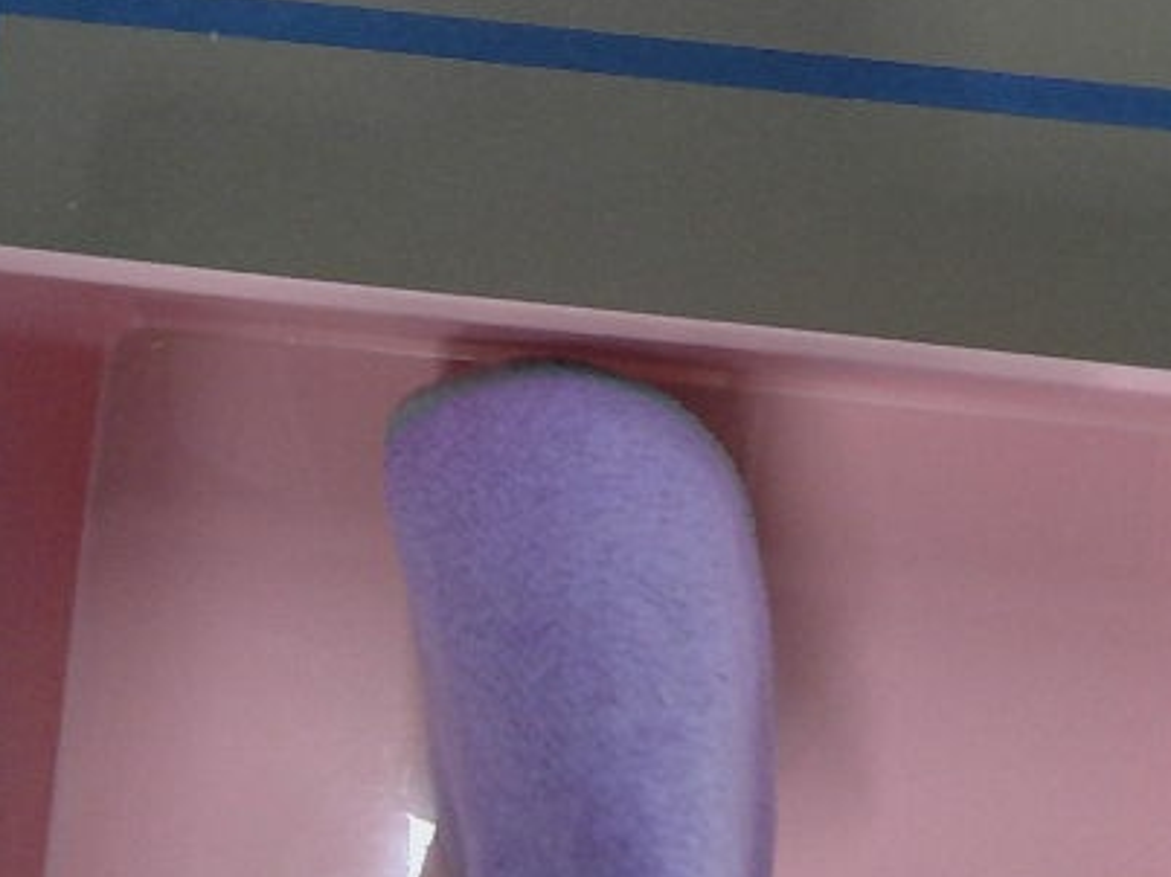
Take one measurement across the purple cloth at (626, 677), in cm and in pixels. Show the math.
Actual span: about 6.0 cm
Edge pixels: (429, 710), (767, 654)
Span in pixels = sqrt((767 - 429)^2 + (710 - 654)^2) = 343 px
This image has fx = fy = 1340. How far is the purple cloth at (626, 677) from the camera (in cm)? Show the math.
Depth = focal length * actual span / span in pixels = 1340 * 6.0 / 343 = 23.4 cm
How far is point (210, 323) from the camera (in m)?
0.297
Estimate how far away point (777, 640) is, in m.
0.318
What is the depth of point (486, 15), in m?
0.322
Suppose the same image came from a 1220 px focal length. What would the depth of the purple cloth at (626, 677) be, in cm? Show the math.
Depth = focal length * actual span / span in pixels = 1220 * 6.0 / 343 = 21.3 cm
